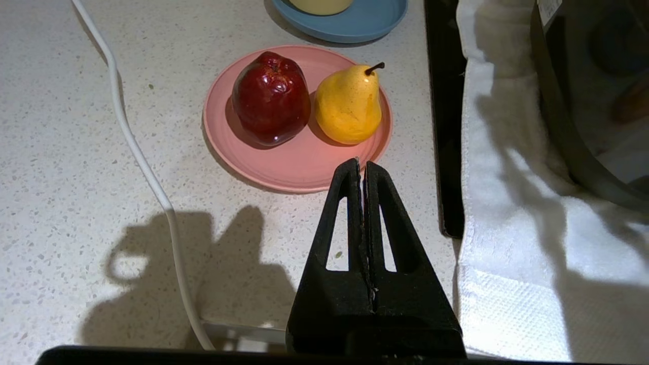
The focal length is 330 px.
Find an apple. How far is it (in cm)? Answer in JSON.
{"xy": [271, 102], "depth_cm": 29.4}
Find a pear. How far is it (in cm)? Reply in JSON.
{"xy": [348, 107], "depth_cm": 32.0}
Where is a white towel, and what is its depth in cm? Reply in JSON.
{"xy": [553, 262], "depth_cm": 33.3}
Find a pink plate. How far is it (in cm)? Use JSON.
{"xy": [291, 168], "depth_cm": 35.0}
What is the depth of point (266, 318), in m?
0.281
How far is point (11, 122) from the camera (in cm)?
33.6
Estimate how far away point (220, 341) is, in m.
0.267
